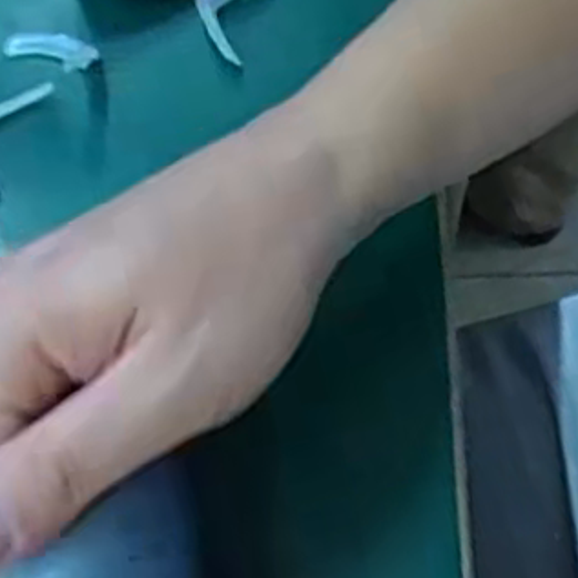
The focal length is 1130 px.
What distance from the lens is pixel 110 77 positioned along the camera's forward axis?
0.424m

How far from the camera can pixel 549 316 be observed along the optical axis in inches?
20.54

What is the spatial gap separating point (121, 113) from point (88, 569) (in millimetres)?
195

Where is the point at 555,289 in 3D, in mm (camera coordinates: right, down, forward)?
(279, 0, 1175)

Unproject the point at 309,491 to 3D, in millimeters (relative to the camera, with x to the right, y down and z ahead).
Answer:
(6, 57, 335)

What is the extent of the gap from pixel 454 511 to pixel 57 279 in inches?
5.44

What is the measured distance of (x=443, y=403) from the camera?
0.346 metres

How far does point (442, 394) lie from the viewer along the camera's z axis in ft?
1.137

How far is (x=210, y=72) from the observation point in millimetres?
425

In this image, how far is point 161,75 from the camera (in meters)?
0.424

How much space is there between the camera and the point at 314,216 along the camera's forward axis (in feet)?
0.952

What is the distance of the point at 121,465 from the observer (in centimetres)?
27.2

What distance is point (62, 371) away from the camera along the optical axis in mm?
282

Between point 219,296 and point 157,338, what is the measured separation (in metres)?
0.017

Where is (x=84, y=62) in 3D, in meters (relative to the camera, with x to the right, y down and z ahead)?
(-0.076, -0.085, 0.423)

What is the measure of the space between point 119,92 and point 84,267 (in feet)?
0.522
